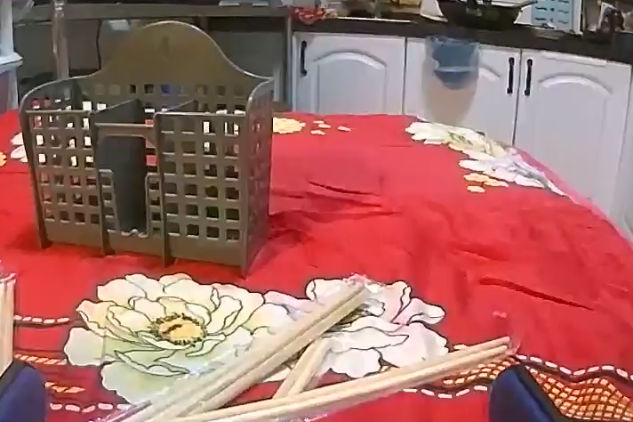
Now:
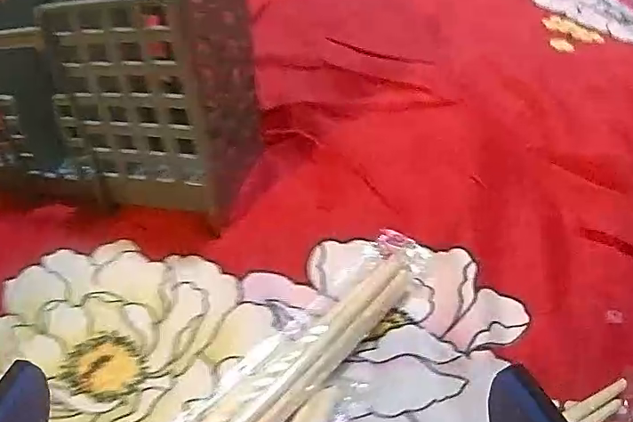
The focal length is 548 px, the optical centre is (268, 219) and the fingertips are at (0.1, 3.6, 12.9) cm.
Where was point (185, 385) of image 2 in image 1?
[233, 339]
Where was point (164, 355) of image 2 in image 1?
[217, 326]
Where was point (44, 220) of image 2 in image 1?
[116, 261]
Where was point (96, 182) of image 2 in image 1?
[161, 238]
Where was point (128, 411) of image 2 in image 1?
[197, 349]
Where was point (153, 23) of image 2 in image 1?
[230, 132]
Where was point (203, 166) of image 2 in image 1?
[241, 231]
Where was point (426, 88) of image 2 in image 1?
[379, 205]
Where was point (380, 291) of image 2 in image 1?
[352, 297]
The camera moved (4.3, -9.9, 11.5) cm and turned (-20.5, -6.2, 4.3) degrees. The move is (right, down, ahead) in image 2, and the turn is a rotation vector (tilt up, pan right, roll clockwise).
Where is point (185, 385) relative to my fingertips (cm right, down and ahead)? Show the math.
Match in image 1: (233, 339)
Lens distortion: small
Corrected for the turn = (233, 339) rotated by (20.5, 6.2, -4.3) degrees = (295, 141)
Shift in y = 141 - 385 = -244 px
Pixels from centre = 141 - 219 = -78 px
Depth = (focal length * move down - pixels from centre * move ahead) / shift = (548 * (-9.9) - (-78) * 11.5) / (-244) = (-5425.2 - (-897)) / (-244) = -4528.2 / (-244) = 18.6 cm
Right of the camera ≈ -3.0 cm
Down from the camera ≈ 5.9 cm
Offset = (right, down, depth) - fingertips = (-3.0, 5.9, 18.6) - (0.1, 3.6, 12.9) = (-3.1, 2.3, 5.7) cm
If I closed now, would that point be between the fingertips? no
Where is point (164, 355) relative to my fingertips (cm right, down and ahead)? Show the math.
Match in image 1: (217, 326)
Lens distortion: small
Corrected for the turn = (217, 326) rotated by (20.5, 6.2, -4.3) degrees = (278, 129)
Shift in y = 129 - 355 = -226 px
Pixels from centre = 129 - 219 = -90 px
Depth = (focal length * move down - pixels from centre * move ahead) / shift = (548 * (-9.9) - (-90) * 11.5) / (-226) = (-5425.2 - (-1035)) / (-226) = -4390.2 / (-226) = 19.4 cm
Right of the camera ≈ -3.9 cm
Down from the camera ≈ 5.0 cm
Offset = (right, down, depth) - fingertips = (-3.9, 5.0, 19.4) - (0.1, 3.6, 12.9) = (-4.0, 1.4, 6.5) cm
If I closed now, would that point be between the fingertips? no
